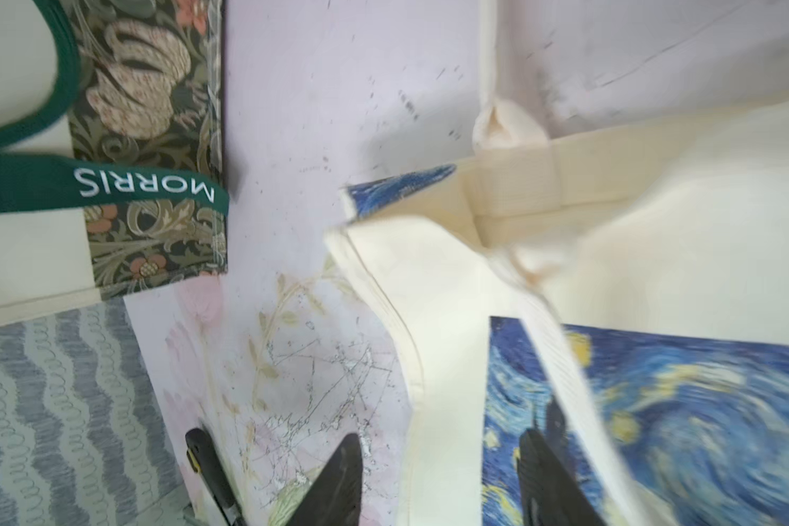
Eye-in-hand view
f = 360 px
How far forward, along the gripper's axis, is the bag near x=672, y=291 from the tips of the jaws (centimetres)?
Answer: 6.1
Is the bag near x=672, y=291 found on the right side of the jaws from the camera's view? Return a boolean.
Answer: true
